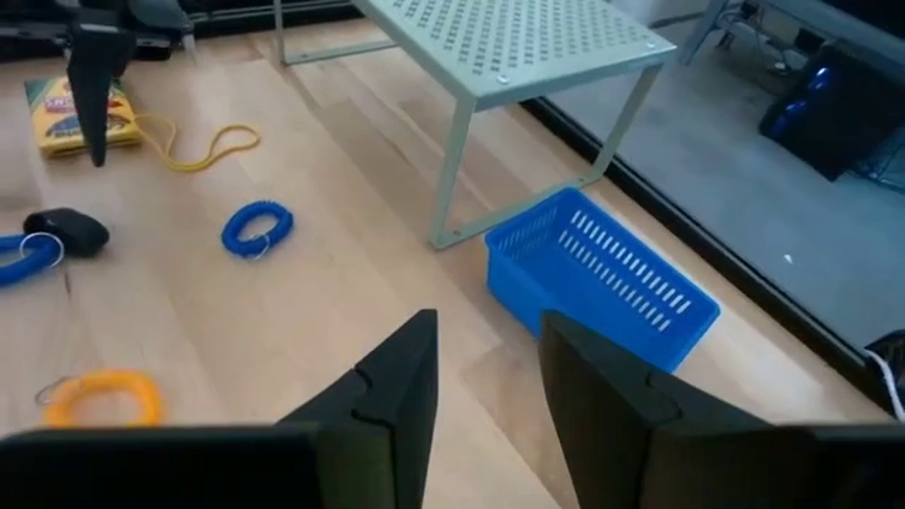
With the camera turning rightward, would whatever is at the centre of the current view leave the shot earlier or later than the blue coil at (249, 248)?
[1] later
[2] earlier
[1]
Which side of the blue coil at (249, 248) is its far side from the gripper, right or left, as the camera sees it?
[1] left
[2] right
[1]
